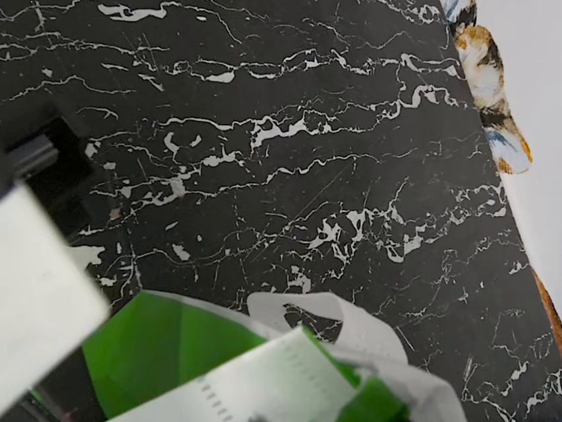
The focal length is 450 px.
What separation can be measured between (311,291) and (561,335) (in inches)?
14.19

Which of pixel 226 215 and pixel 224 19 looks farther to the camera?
pixel 224 19

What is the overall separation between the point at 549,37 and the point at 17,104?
523 millimetres

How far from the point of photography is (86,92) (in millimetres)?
337

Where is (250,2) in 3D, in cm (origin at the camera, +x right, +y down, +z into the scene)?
(-2.7, -18.2, 41.6)

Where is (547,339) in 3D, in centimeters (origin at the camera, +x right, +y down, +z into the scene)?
(31.1, 13.9, 49.4)

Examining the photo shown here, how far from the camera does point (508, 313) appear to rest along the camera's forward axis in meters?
0.474

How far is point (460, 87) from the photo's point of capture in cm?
52.8

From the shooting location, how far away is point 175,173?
351mm

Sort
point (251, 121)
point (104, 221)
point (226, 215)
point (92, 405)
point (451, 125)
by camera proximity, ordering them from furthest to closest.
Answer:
1. point (451, 125)
2. point (251, 121)
3. point (226, 215)
4. point (104, 221)
5. point (92, 405)

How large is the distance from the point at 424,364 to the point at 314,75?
276mm

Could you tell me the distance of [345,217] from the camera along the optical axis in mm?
408

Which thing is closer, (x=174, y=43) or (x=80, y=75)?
(x=80, y=75)

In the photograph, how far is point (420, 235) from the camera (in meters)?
0.444

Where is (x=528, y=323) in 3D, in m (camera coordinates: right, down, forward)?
(0.283, 0.120, 0.485)

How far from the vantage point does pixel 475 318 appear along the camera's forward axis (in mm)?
452

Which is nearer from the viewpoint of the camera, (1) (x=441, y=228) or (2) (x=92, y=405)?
(2) (x=92, y=405)

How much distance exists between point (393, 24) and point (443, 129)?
0.128 m

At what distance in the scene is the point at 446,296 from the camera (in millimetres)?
440

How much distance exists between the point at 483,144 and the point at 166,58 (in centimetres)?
37.5

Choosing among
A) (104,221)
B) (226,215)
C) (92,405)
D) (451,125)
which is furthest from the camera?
(451,125)

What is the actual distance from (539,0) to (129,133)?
1.528ft

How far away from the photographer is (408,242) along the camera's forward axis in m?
0.434
